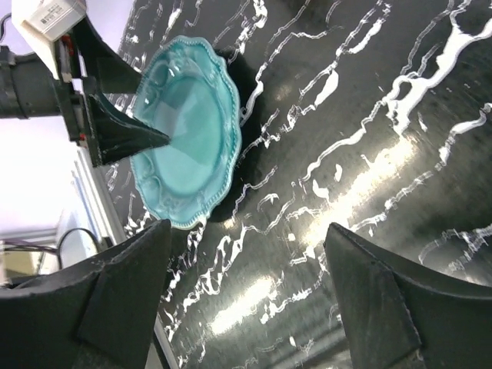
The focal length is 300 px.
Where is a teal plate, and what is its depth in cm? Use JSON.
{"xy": [187, 99], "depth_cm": 33.5}
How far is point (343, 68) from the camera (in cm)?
21.7
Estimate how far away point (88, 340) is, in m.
0.073
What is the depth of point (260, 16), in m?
0.269
